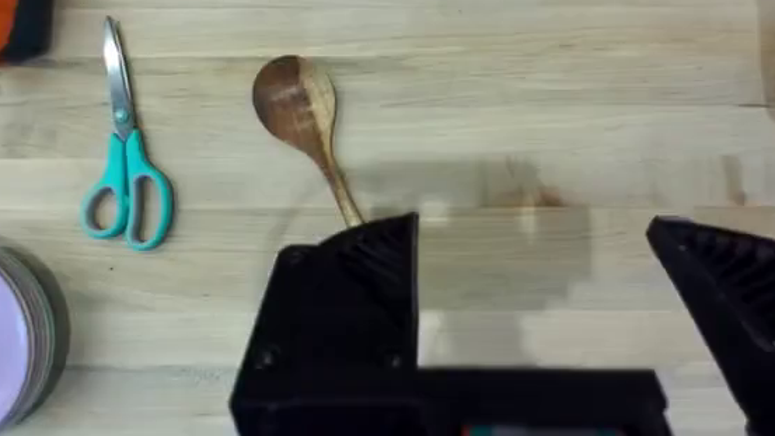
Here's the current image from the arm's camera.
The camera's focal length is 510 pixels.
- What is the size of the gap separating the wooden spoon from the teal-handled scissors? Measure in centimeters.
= 9
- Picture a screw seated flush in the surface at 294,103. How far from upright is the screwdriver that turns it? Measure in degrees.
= 7
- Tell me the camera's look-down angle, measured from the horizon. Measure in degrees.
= 86
